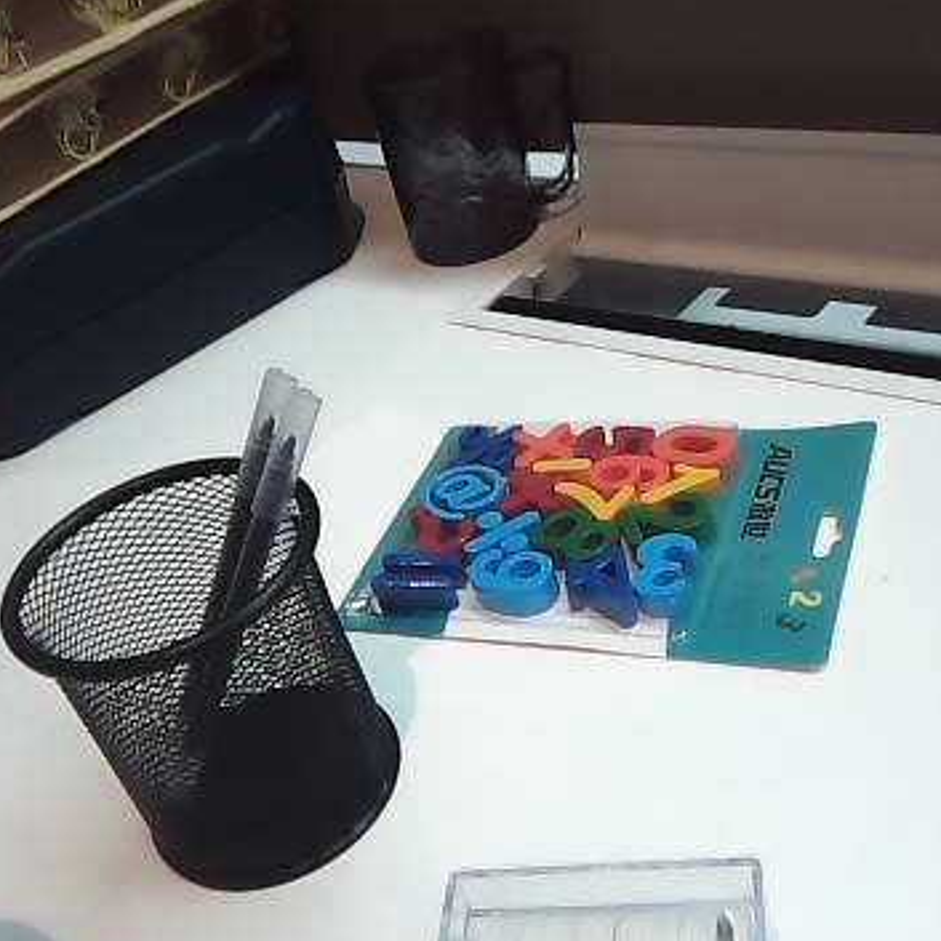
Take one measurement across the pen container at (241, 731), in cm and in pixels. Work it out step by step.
True span ≈ 12.8 cm
Edges: (105, 494), (355, 837)
Span in the image = √((355 − 105)² + (837 − 494)²) = 424 px
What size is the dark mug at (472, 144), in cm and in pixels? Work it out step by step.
True span ≈ 10.4 cm
Edges: (387, 167), (575, 117)
Span in the image = √((575 − 387)² + (167 − 117)²) = 195 px
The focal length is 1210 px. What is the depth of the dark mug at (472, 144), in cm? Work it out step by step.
Distance = focal length × true span / span in the image = 1210 × 10.4 / 195 = 64.5 cm
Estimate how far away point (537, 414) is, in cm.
52.6
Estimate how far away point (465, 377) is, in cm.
56.6
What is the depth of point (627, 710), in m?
0.381
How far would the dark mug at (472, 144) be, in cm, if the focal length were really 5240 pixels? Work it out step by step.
Distance = focal length × true span / span in the image = 5240 × 10.4 / 195 = 279.5 cm
